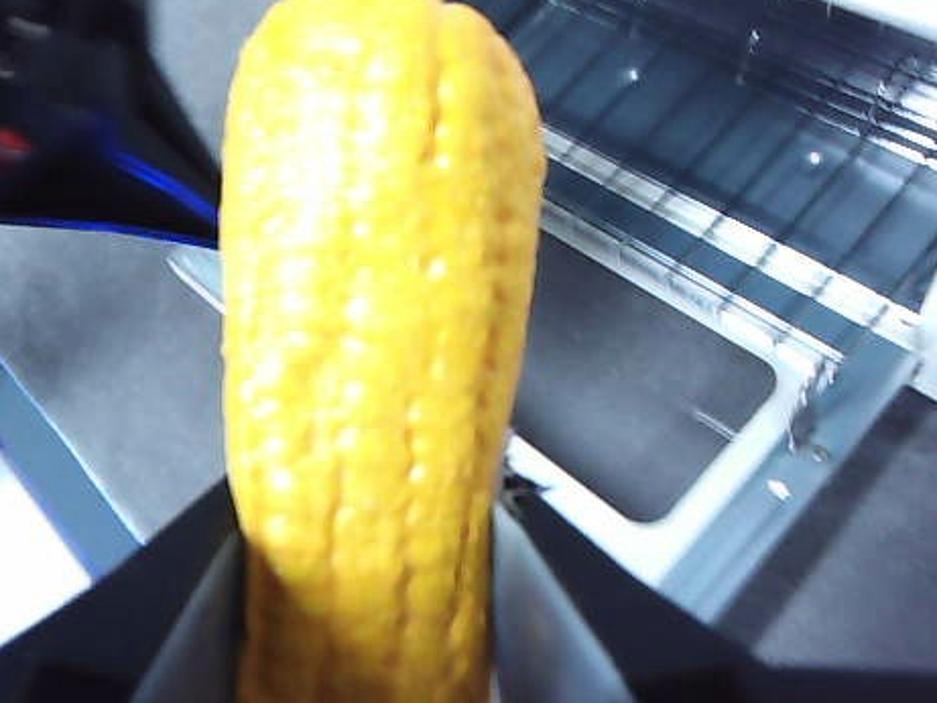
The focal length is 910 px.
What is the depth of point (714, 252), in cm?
43.2
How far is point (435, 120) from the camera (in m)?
0.099
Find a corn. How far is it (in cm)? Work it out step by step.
Position in the image: (385, 163)
Edge pixels: (226, 385), (515, 385)
Span in pixels = 515 - 226 = 289 px
Physical span ≈ 3.3 cm
Distance = focal length * physical span / span in pixels = 910 * 3.3 / 289 = 10.4 cm
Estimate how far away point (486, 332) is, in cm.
10.2
